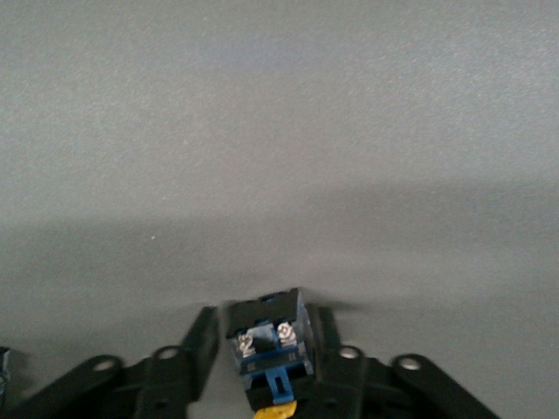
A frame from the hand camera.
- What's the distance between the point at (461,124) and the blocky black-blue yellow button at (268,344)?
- About 12.4 cm.
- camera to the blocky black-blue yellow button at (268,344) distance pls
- About 13.3 cm.
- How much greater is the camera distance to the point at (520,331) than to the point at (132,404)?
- About 5.7 cm.
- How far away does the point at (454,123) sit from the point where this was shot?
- About 14.7 cm.
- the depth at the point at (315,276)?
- About 15.9 cm.
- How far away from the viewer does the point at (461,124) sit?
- About 14.7 cm.
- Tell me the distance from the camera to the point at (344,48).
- About 14.3 cm.
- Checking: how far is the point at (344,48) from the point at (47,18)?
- About 12.9 cm.
